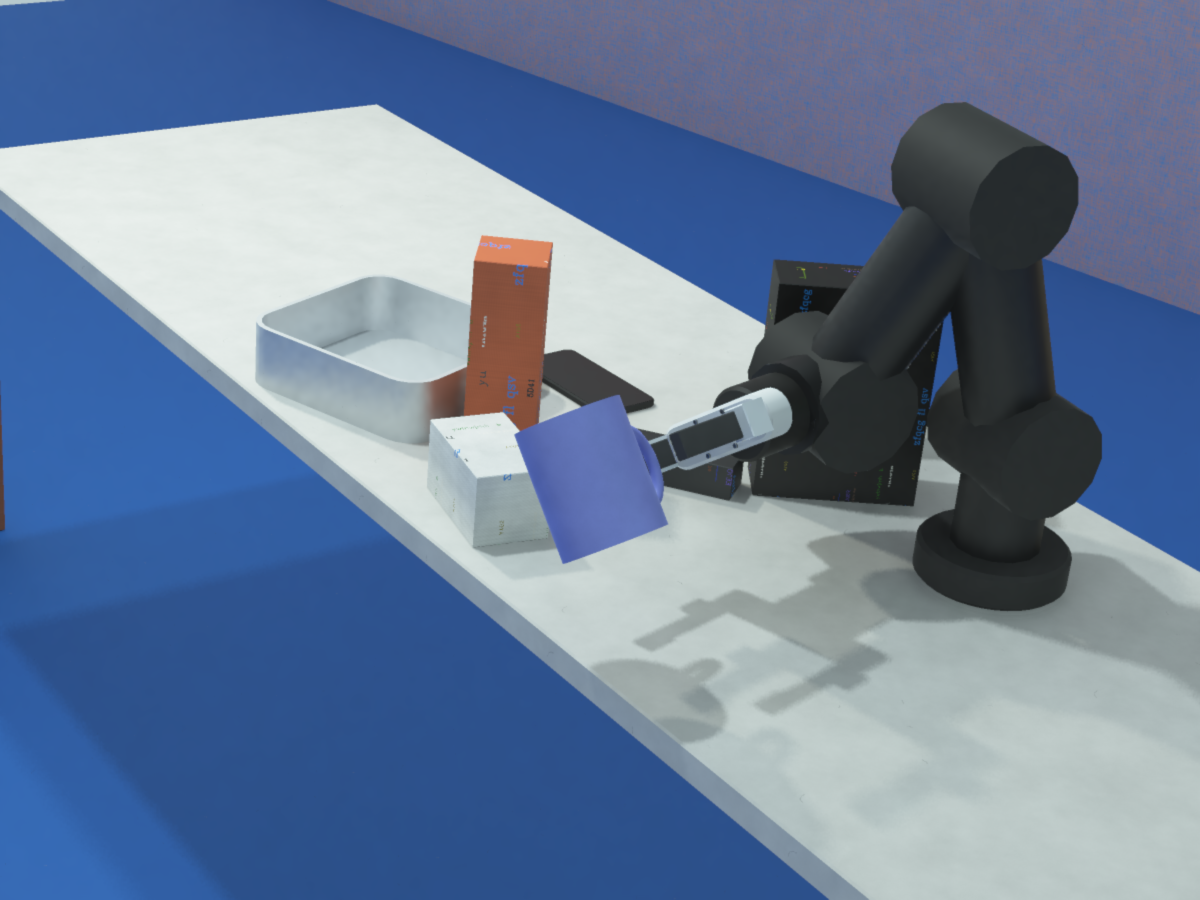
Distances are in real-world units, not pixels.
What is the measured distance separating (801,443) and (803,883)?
1.142 m

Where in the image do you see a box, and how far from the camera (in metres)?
(483,480), 2.010 metres

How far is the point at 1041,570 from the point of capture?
2.015m

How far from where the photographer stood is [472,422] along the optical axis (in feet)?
6.924

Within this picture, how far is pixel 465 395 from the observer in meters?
2.178

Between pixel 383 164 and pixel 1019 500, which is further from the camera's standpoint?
pixel 383 164

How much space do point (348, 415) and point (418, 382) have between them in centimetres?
9.7

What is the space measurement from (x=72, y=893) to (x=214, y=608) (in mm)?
729

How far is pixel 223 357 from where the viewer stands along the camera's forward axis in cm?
237.2

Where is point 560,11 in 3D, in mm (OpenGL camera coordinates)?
(-107, 1186, -6086)

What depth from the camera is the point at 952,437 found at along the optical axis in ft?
6.579

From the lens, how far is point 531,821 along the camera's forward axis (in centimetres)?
302.1

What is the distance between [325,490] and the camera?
384.7cm

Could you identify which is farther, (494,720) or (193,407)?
(193,407)

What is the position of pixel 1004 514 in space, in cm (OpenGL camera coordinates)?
(36.0, -5.7, -200.2)

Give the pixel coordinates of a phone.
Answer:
(589, 381)

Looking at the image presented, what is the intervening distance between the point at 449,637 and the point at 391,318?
1069 millimetres

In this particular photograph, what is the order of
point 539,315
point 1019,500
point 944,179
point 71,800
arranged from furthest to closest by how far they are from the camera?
1. point 71,800
2. point 539,315
3. point 1019,500
4. point 944,179

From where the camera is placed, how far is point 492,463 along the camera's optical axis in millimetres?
2035
